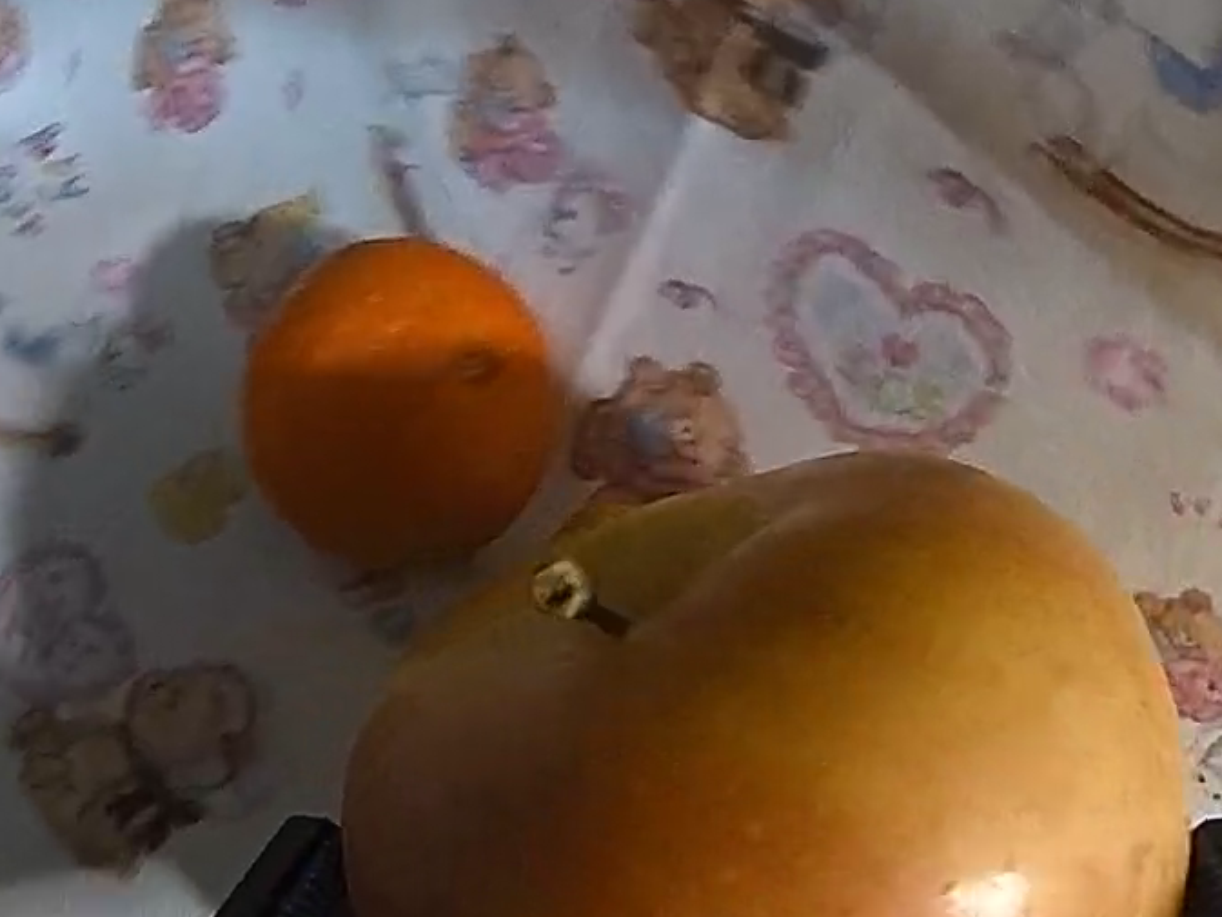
### Pushing the orange at pixel (404,400) leftward: does that bring it nearer the image centre?
No.

### Where should a robot be, left or right of the orange at pixel (404,400), to pull it away from the side edge of the picture it's nearest?
Right.

